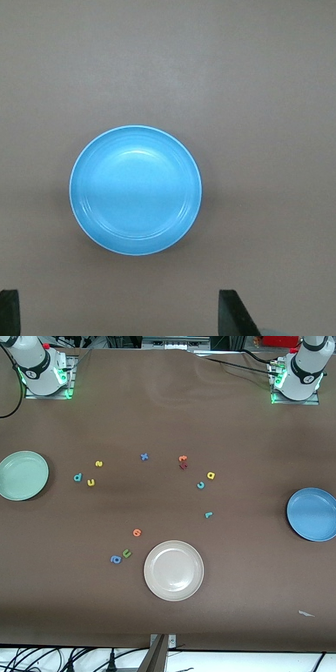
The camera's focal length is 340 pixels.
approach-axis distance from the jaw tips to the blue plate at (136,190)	35.9 centimeters
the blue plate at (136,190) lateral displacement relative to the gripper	0.2 centimeters to the right
